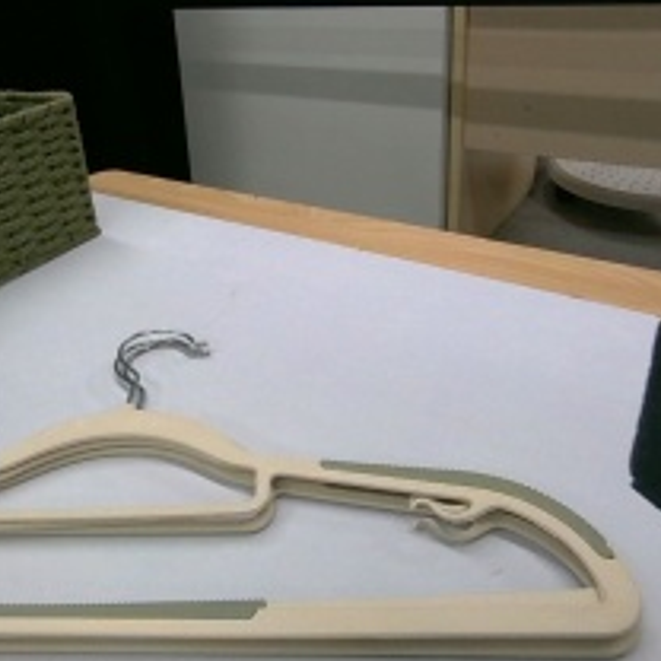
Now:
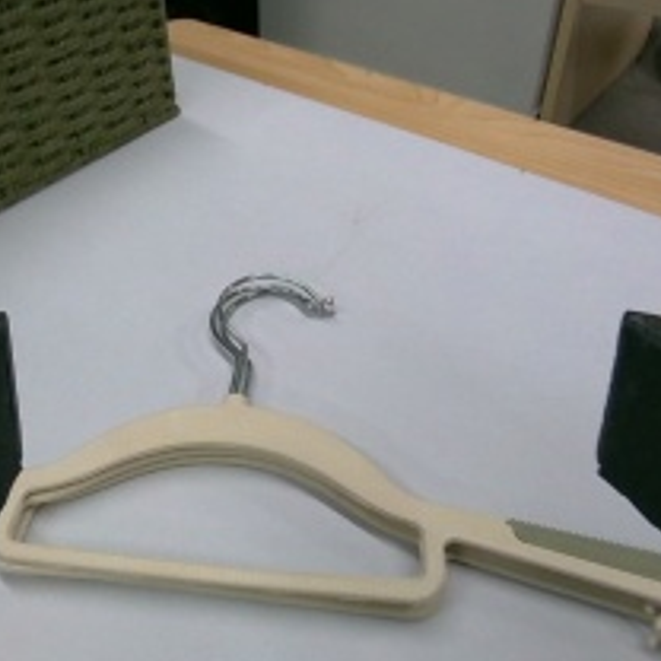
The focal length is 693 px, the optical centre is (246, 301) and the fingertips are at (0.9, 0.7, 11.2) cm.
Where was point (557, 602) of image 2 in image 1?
[355, 511]
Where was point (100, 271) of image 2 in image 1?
[31, 343]
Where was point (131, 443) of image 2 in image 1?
[46, 441]
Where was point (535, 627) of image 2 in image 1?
[335, 525]
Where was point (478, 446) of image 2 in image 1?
[307, 422]
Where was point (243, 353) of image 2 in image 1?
[136, 382]
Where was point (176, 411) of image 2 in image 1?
[81, 419]
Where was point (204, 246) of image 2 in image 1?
[113, 320]
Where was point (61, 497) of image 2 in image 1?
out of view
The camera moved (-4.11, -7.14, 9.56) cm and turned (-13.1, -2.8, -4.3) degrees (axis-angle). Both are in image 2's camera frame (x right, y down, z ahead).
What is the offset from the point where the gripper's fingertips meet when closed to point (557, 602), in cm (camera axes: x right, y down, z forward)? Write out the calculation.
In image 1: (355, 511)
Lens distortion: small
Without the rotation = (355, 511) rotated by (13.1, 2.8, 4.3) degrees = (375, 356)
Disparity in y = 356 − 602 = -246 px
Pixels from centre = 356 − 301 = 55 px
Depth = (focal length × move down − pixels from centre × move ahead) / disparity = (693 × (-7.14) − 55 × 9.56) / (-246) = (-4948.02 − 525.8) / (-246) = -5473.82 / (-246) = 22.3 cm
Right of the camera = (x − centre x) × depth / focal length = (557 − 246) × 22.3 / 693 = 10.0 cm
Down from the camera = (y − centre y) × depth / focal length = (602 − 301) × 22.3 / 693 = 9.7 cm
From the fingertips = (right, down, depth) − fingertips = (10.0, 9.7, 22.3) − (0.9, 0.7, 11.2) = (9.1, 9.0, 11.1) cm
Is that point where the fingertips would close? no
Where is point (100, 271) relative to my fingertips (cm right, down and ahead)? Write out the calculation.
In image 1: (31, 343)
Lens distortion: small
Without the rotation = (31, 343) rotated by (13.1, 2.8, 4.3) degrees = (68, 169)
Disparity in y = 169 − 271 = -102 px
Pixels from centre = 169 − 301 = -132 px
Depth = (focal length × move down − pixels from centre × move ahead) / disparity = (693 × (-7.14) − (-132) × 9.56) / (-102) = (-4948.02 − (-1261.92)) / (-102) = -3686.1 / (-102) = 36.1 cm
Right of the camera = (x − centre x) × depth / focal length = (100 − 246) × 36.1 / 693 = -7.6 cm
Down from the camera = (y − centre y) × depth / focal length = (271 − 301) × 36.1 / 693 = -1.6 cm
From the fingertips = (right, down, depth) − fingertips = (-7.6, -1.6, 36.1) − (0.9, 0.7, 11.2) = (-8.5, -2.3, 24.9) cm
Is that point where the fingertips would close? no
